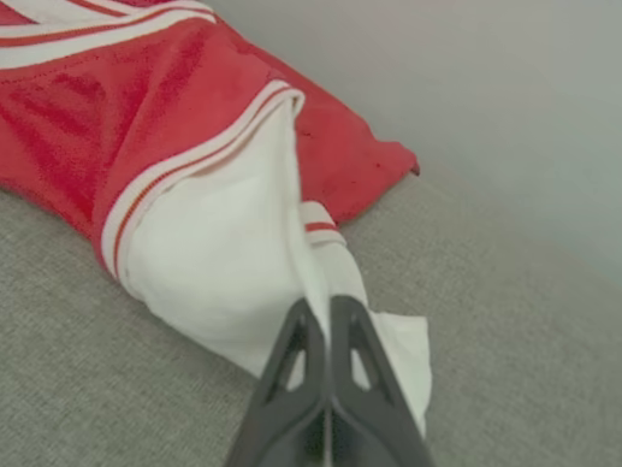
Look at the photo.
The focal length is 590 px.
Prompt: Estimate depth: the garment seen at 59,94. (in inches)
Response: 9 inches

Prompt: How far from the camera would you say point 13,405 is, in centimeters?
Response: 16 centimeters

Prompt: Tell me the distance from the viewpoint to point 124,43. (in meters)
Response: 0.22 meters

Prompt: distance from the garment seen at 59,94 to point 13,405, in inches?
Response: 4 inches

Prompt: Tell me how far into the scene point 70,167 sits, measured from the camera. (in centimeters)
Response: 21 centimeters

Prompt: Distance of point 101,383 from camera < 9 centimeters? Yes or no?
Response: no

